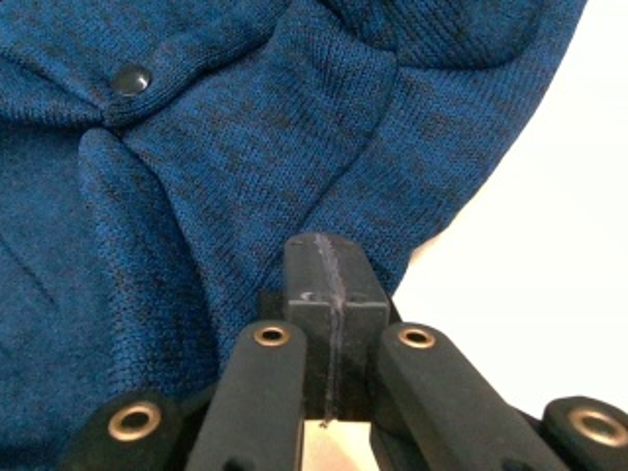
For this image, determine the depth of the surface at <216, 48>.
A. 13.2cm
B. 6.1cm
A. 13.2cm

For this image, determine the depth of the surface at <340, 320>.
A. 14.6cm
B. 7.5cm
B. 7.5cm

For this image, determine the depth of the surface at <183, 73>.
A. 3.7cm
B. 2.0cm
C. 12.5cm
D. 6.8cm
C. 12.5cm

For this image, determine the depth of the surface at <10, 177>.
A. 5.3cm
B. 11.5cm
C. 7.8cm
B. 11.5cm

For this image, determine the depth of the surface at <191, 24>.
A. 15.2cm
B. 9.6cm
A. 15.2cm

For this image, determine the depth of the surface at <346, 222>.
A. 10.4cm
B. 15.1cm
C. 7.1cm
A. 10.4cm

